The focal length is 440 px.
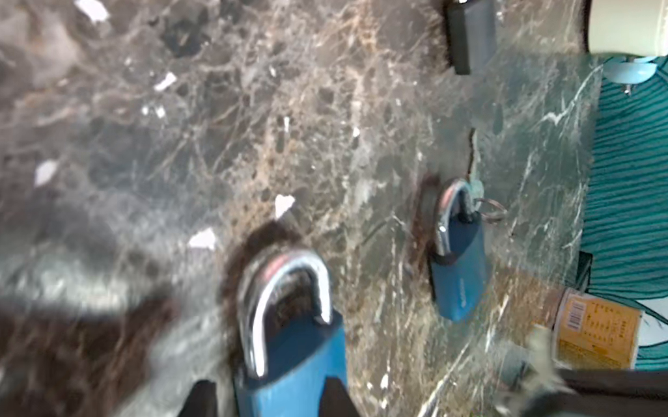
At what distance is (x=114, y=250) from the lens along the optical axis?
0.282 ft

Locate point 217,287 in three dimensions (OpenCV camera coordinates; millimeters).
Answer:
(-31, 19, 112)

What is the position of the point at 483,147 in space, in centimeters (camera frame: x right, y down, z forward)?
(7.7, -3.2, 24.7)

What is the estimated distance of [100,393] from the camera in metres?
0.091

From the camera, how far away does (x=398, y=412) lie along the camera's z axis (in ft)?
0.739

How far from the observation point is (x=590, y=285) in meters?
0.634

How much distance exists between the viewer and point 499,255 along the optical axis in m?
0.309

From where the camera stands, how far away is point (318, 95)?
0.128 meters

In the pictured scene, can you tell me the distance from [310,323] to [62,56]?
0.098 meters

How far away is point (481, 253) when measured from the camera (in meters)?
0.230

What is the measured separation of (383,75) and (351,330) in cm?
8.8

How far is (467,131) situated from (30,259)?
0.653ft

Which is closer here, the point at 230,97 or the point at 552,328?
the point at 230,97

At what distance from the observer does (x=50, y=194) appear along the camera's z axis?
0.073 metres

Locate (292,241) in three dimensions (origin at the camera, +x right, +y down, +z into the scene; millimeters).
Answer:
(-13, 9, 133)

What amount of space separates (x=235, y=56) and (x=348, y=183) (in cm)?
6.4

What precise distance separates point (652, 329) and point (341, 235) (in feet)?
1.965

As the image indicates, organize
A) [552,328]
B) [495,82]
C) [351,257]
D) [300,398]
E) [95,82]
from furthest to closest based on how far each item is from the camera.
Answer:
[552,328] > [495,82] > [351,257] > [300,398] > [95,82]

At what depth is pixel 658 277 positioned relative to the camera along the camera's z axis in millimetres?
588

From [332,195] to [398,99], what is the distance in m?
0.047

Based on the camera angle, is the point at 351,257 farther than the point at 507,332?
No

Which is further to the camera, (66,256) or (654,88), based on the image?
(654,88)

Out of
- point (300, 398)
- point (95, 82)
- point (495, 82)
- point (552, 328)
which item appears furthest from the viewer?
point (552, 328)
